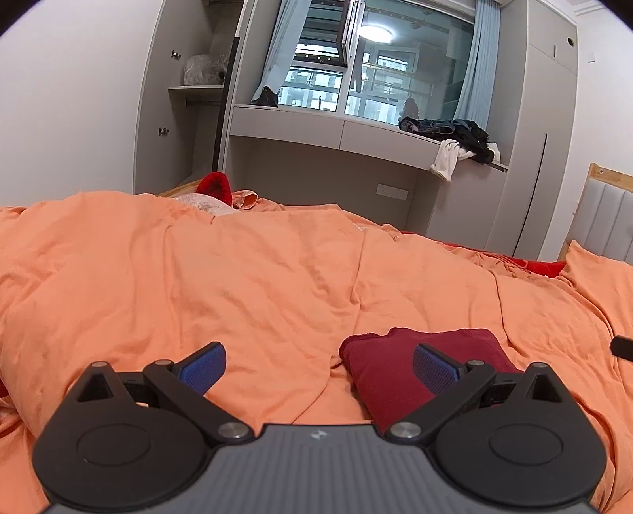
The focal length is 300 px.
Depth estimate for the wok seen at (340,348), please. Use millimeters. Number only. no wok visible
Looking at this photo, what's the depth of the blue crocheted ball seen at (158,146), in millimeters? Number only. no blue crocheted ball in this image
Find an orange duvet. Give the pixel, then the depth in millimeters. (277,276), 518 millimeters
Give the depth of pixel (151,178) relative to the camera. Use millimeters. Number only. 1667
